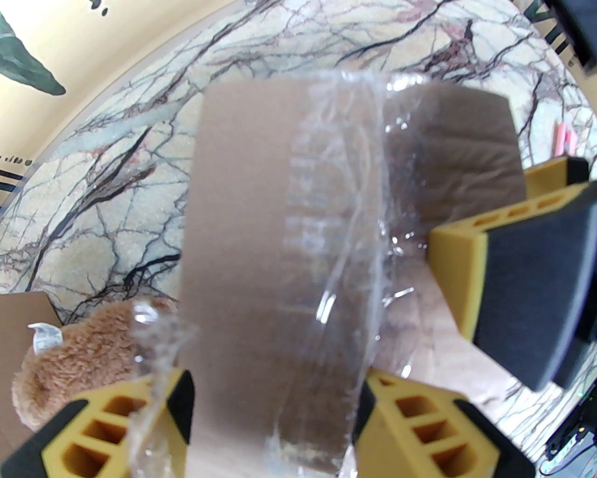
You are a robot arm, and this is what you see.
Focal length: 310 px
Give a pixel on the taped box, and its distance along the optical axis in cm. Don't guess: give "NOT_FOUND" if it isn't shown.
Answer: 280,224, 10.0 cm
